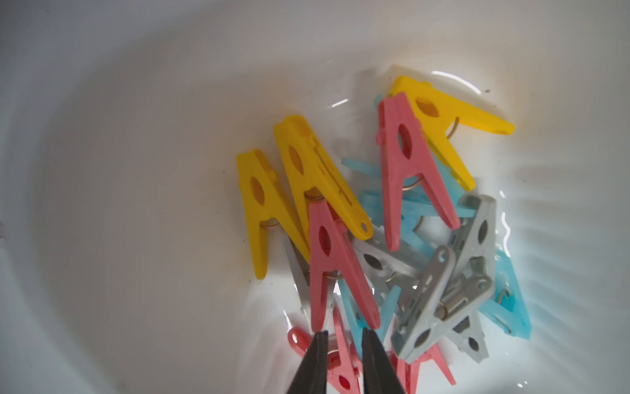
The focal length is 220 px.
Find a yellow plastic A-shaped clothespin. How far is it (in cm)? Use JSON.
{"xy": [265, 200], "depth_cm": 10.7}
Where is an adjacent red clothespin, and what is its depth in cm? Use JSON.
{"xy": [342, 371], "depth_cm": 13.1}
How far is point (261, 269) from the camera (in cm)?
12.0
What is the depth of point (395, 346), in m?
0.109
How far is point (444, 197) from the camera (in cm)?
9.8
